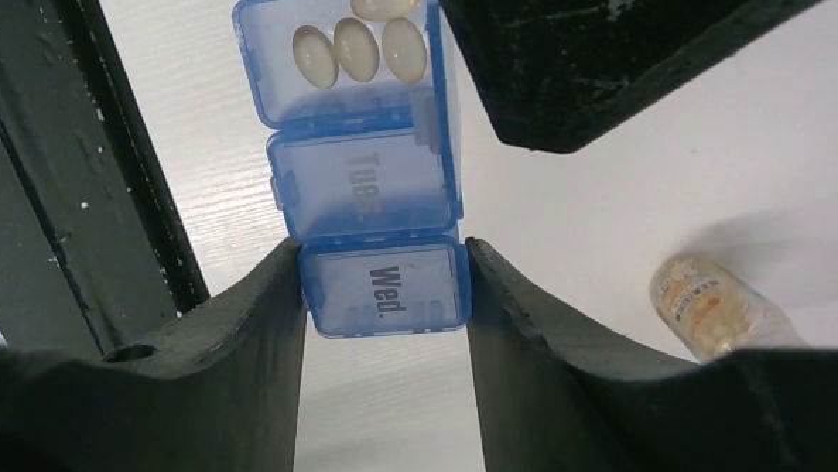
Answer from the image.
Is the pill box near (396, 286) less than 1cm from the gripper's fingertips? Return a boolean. False
